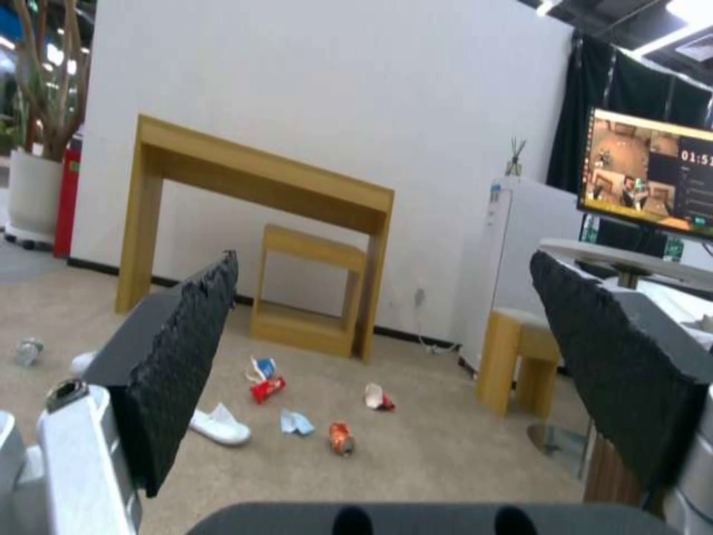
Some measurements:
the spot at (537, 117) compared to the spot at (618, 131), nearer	the spot at (618, 131)
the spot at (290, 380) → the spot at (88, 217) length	1.68 metres
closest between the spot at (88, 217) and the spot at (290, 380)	the spot at (290, 380)
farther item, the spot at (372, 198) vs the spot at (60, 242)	the spot at (60, 242)
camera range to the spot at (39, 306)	1.63 metres
